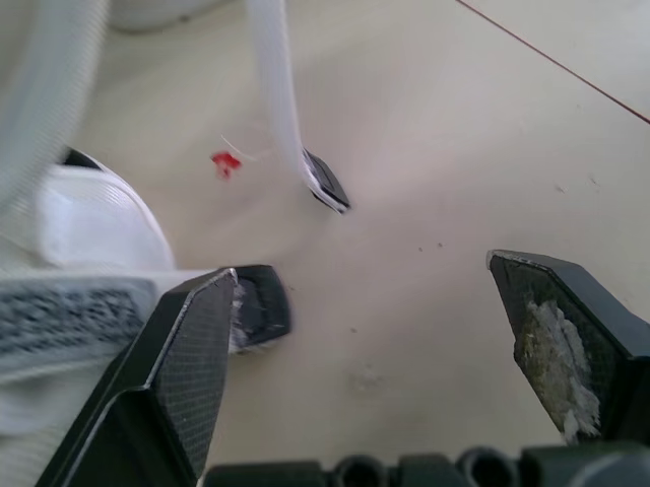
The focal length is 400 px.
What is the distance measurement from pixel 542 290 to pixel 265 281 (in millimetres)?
78

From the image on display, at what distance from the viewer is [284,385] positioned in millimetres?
109

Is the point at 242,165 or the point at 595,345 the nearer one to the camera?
the point at 595,345

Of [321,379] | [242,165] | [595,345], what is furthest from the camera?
[242,165]

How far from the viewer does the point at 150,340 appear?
2.59 inches

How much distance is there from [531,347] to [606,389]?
0.020m

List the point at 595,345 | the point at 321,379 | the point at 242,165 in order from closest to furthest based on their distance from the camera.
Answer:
the point at 595,345
the point at 321,379
the point at 242,165

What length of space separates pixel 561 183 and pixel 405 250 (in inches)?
2.43

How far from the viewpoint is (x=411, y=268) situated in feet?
0.411

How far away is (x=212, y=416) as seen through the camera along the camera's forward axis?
0.257 feet

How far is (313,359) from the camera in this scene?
4.43 inches

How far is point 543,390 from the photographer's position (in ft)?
0.253

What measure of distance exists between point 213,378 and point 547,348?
0.067 m

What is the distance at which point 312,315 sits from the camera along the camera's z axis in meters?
0.121

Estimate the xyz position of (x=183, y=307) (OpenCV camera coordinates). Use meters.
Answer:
(-0.026, 0.011, 0.072)

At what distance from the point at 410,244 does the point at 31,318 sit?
10.2 cm

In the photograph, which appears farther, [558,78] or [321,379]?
[558,78]

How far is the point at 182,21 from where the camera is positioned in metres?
0.207

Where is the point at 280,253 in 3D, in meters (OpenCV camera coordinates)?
(-0.015, 0.002, 0.133)

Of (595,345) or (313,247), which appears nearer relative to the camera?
(595,345)

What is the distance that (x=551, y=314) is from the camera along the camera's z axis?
0.075 meters

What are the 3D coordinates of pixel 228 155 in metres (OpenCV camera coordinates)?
(-0.039, -0.037, 0.158)
